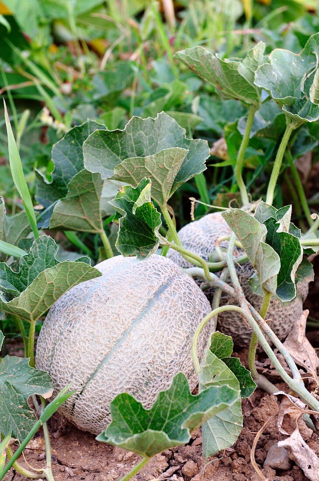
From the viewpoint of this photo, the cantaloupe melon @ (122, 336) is 674 millimetres away.
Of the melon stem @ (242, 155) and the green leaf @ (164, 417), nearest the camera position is the green leaf.
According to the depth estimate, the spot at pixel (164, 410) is 586 millimetres from the camera.
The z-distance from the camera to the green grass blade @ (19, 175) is 736 millimetres.
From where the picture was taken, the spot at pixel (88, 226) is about 810 millimetres away.
